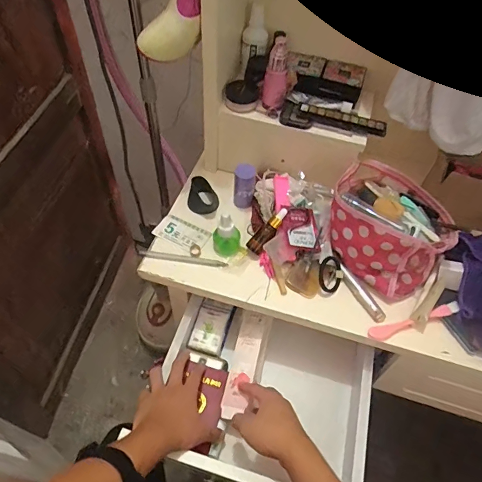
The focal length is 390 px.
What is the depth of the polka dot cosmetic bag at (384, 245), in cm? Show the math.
Endpoints: (335, 188), (433, 269)
Real size ≈ 19.7 cm
Apparent size = √((433 − 335)² + (269 − 188)²) = 127 px
Distance = focal length × real size ÷ apparent size = 390 × 19.7 ÷ 127 = 60.5 cm
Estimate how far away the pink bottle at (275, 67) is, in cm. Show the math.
Endpoints: (280, 32), (272, 111)
Real size ≈ 12.3 cm
Apparent size = √((280 − 272)² + (111 − 32)²) = 79 px
Distance = focal length × real size ÷ apparent size = 390 × 12.3 ÷ 79 = 60.7 cm
